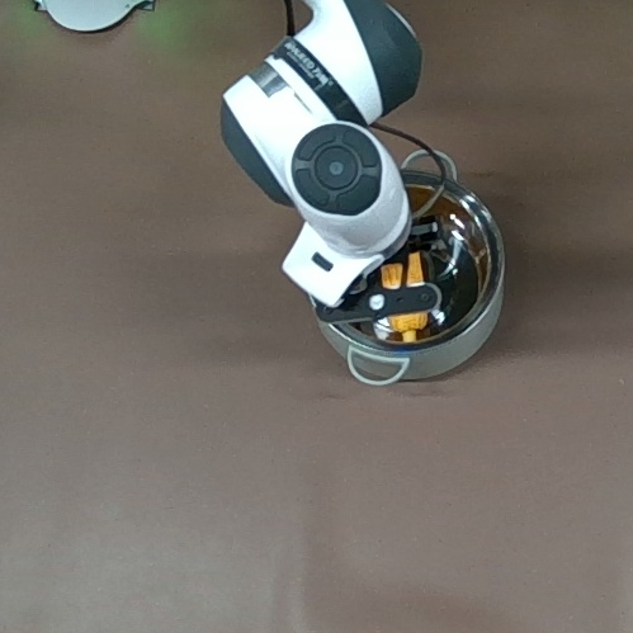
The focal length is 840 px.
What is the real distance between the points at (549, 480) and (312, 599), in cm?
31.8
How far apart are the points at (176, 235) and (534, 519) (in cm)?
61.3
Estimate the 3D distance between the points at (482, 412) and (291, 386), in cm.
25.0
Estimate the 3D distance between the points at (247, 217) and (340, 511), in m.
0.423
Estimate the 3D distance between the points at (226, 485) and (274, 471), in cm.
6.2
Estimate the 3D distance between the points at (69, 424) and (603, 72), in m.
0.887
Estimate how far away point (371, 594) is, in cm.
99.1
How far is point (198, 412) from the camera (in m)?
1.076
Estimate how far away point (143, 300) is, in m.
1.130
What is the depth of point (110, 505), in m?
1.040
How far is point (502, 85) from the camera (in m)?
1.231
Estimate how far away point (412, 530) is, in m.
1.018
